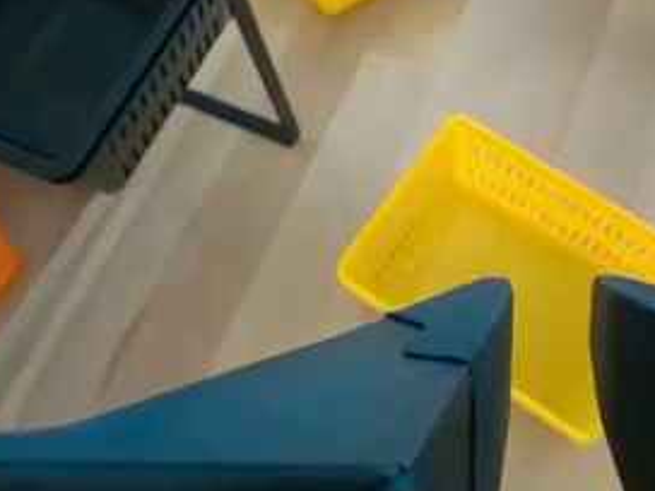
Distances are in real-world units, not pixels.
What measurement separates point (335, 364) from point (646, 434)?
0.127 ft

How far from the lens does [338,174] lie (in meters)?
0.488

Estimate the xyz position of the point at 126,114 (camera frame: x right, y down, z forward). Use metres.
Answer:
(-0.069, -0.047, 0.291)

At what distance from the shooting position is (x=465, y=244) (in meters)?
0.459

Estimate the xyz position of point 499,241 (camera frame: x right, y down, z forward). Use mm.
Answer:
(103, -2, 457)

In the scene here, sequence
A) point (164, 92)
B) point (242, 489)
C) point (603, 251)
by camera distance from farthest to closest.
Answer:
1. point (603, 251)
2. point (164, 92)
3. point (242, 489)

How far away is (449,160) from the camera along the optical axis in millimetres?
456

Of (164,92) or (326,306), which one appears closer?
(164,92)

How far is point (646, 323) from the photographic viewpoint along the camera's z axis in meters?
0.079

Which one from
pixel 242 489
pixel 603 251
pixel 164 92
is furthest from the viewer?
pixel 603 251

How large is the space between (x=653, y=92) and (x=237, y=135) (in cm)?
27.4

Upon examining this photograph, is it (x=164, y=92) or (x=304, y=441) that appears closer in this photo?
(x=304, y=441)

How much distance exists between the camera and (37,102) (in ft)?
1.081

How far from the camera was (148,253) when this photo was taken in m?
0.482

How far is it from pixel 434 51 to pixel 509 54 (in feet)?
0.166

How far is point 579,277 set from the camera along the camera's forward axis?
44.3 cm

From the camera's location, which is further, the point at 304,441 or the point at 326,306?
the point at 326,306

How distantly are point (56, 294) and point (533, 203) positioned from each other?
0.905 feet

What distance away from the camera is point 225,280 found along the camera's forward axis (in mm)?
470

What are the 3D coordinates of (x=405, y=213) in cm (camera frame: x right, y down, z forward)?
(4.6, -1.9, 44.6)

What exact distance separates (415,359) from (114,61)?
0.297 meters

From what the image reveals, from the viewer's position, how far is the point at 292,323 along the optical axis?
1.497ft

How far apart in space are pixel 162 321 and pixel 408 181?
159 mm
